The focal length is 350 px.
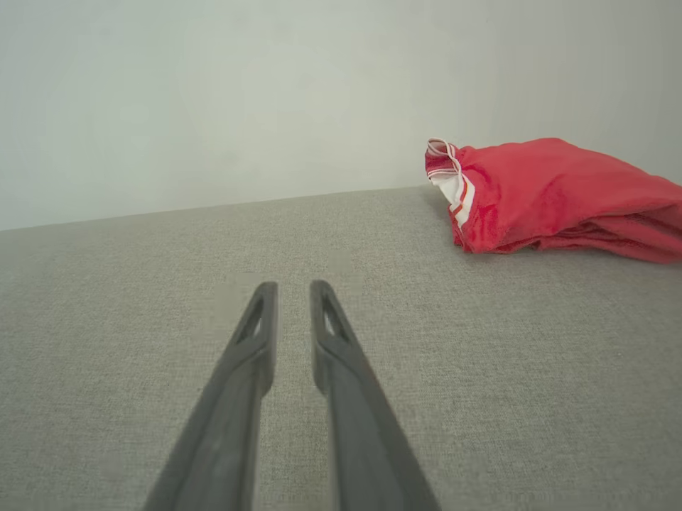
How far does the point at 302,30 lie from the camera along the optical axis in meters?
0.55

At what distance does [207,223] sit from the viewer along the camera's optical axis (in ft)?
1.34

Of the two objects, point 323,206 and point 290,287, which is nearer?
point 290,287

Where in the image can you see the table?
(65,341)

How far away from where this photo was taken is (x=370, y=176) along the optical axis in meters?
0.65

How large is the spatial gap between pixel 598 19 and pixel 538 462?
2.173ft

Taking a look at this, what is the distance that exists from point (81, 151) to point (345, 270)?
23.83 inches

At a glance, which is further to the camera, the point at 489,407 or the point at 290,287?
the point at 290,287

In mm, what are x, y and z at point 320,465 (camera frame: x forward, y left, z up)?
(170, 10, -107)

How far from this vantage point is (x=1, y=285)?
319mm

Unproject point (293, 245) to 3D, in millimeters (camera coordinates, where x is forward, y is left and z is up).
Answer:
(343, 47, 9)

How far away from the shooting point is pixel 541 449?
0.17 meters

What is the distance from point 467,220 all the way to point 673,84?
23.37 inches

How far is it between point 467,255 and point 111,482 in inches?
11.76

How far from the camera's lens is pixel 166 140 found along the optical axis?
60.7 centimetres

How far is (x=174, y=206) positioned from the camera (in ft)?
2.17

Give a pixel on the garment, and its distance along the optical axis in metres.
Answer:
[568,199], 0.284 metres

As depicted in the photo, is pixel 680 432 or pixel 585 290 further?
pixel 585 290

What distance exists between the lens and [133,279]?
30.7cm
